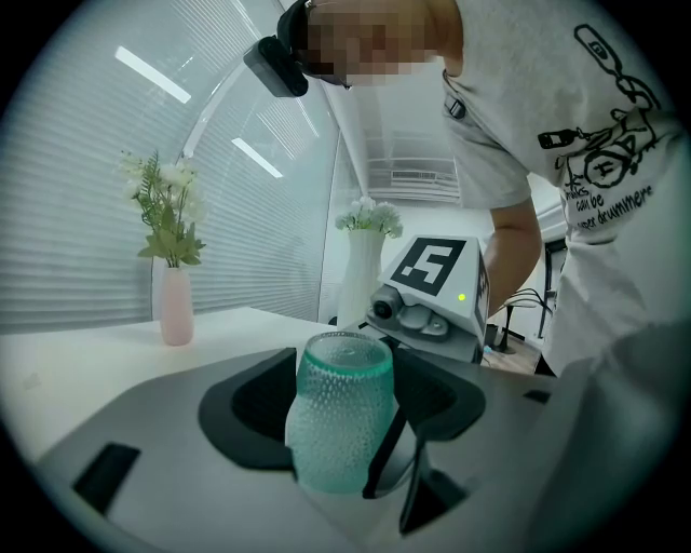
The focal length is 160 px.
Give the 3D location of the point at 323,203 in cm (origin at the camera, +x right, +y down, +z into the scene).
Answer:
(-18.4, -56.2, 122.6)

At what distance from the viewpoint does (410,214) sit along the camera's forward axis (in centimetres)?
349.7

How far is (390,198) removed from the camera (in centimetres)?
360.4

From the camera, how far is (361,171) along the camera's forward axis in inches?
93.37

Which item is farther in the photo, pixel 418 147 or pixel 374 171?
pixel 374 171

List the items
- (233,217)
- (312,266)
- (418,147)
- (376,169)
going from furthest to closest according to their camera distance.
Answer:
(376,169), (418,147), (312,266), (233,217)

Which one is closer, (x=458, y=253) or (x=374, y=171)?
(x=458, y=253)

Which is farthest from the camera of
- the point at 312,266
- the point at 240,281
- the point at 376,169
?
the point at 376,169

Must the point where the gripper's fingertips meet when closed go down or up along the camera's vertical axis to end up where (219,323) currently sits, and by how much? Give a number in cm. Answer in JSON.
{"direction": "down", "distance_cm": 7.6}

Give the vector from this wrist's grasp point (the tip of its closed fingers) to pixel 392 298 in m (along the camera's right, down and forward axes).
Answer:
(0.029, -0.033, 0.019)

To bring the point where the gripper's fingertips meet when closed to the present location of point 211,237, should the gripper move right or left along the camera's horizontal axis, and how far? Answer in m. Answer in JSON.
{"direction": "left", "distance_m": 0.445}

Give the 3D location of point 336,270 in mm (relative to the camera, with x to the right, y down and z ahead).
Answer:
(-107, -36, 1690)

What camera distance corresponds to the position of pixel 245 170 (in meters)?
0.51

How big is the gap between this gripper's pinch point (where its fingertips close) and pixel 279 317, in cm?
46.0

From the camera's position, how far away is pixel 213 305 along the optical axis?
1.479ft

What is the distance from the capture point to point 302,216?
0.97 metres

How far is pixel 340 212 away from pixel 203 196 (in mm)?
1400

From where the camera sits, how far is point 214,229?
1.430ft

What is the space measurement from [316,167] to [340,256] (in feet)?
3.13

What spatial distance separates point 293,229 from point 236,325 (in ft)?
2.14

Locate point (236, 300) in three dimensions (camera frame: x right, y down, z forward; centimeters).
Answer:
(-42.2, 10.4, 55.3)

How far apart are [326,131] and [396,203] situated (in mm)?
2871

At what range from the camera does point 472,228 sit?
3.19 m

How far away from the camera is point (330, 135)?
1.18 meters

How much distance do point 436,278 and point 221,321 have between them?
0.49m

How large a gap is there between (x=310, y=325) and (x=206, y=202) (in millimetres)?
508
